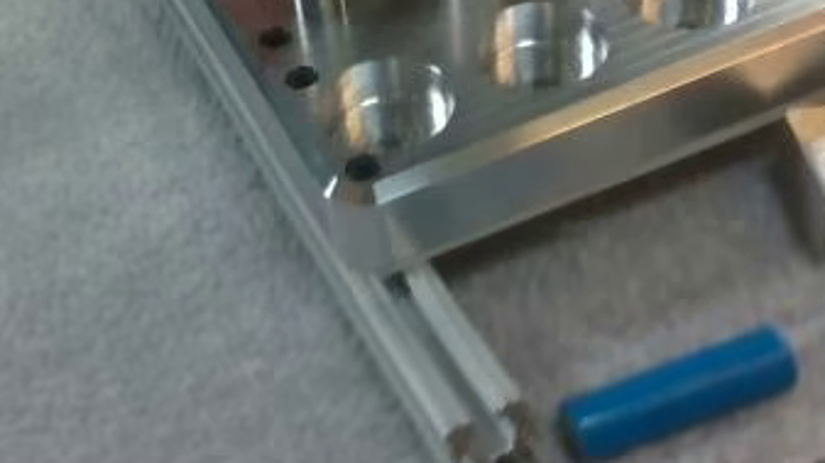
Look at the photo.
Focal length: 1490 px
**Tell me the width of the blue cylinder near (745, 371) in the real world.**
Approx. 17 millimeters

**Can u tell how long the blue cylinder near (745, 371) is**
Approx. 67 millimeters

